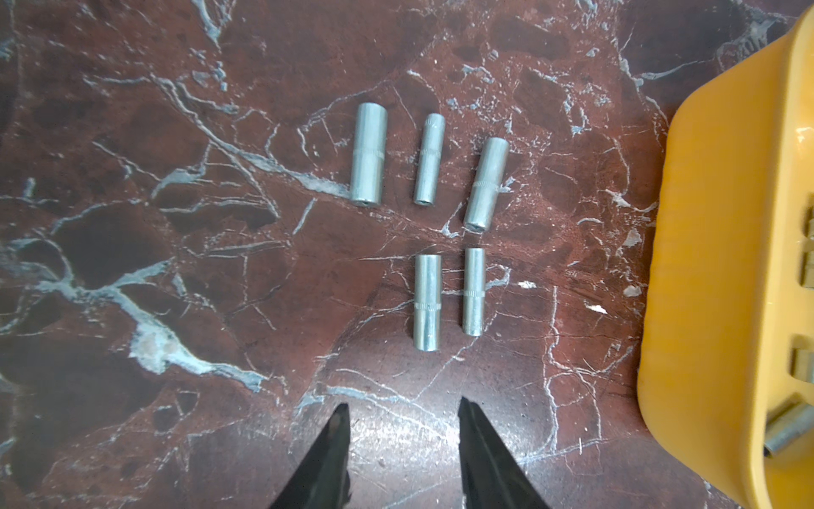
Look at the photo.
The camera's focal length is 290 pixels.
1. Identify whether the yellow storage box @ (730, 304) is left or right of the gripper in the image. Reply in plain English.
The yellow storage box @ (730, 304) lies to the gripper's right.
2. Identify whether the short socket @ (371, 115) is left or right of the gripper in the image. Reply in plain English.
The short socket @ (371, 115) lies to the gripper's left.
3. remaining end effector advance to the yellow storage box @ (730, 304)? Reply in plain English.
Depth-wise, along the approach, the yellow storage box @ (730, 304) lies in front of the fingers by 4.5 cm.
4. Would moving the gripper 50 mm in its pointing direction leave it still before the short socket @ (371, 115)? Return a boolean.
true
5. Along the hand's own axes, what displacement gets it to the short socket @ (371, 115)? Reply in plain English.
Measured from the fingertips in the gripper's own frame, the short socket @ (371, 115) lies 1.8 cm to the left, 8.1 cm up and 9.8 cm forward.
